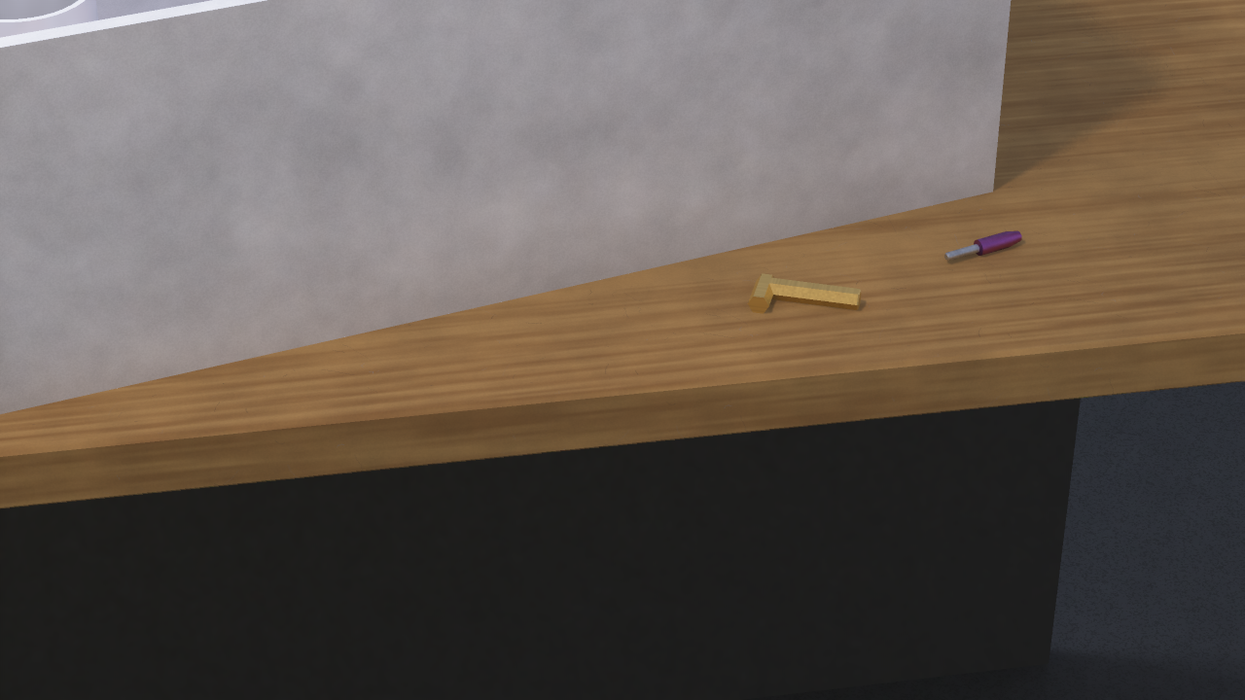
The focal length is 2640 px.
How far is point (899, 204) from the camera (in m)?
1.268
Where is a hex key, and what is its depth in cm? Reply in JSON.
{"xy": [800, 294], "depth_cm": 119.8}
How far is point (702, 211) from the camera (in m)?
1.222
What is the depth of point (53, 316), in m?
1.112
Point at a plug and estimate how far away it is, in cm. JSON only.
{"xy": [986, 245], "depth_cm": 123.3}
